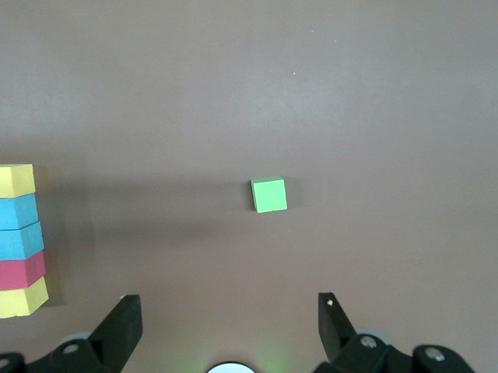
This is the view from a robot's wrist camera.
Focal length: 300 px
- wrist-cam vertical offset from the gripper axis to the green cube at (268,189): 0.007 meters up
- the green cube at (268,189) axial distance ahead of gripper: 0.417 meters
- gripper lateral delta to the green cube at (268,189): 0.049 meters right
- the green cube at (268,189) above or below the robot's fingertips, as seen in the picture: above
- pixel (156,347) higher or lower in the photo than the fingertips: lower
